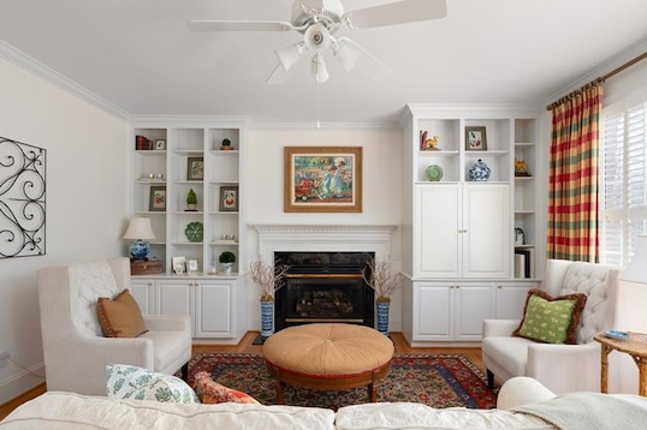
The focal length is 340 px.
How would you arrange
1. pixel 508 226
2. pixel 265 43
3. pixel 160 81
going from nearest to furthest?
1. pixel 265 43
2. pixel 160 81
3. pixel 508 226

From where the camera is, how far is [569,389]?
217cm

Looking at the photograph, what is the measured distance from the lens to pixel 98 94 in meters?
3.52

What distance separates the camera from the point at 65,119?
3227 mm

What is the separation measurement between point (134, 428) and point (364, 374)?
5.44 feet

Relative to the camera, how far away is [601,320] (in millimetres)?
2321

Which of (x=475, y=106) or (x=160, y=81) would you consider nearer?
(x=160, y=81)

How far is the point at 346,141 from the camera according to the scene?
173 inches

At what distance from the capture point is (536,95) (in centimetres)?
352

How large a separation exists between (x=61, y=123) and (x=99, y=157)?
1.82ft

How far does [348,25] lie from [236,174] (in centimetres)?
292

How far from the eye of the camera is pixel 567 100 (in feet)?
10.8

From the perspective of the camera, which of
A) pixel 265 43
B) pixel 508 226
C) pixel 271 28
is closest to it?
pixel 271 28

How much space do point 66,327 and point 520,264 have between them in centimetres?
423

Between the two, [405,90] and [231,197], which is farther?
[231,197]

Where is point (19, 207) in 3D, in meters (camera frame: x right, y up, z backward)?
(-2.40, 0.06, -2.70)

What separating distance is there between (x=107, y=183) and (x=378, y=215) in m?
3.19

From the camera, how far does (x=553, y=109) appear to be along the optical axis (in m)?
3.48

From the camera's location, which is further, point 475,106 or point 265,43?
point 475,106

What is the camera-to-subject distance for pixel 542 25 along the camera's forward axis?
89.2 inches

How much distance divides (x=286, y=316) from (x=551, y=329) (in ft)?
9.45

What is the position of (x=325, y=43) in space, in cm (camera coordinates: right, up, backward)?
(1, 90, -181)

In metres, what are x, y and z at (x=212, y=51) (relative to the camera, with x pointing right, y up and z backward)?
(-0.84, 1.24, -2.62)
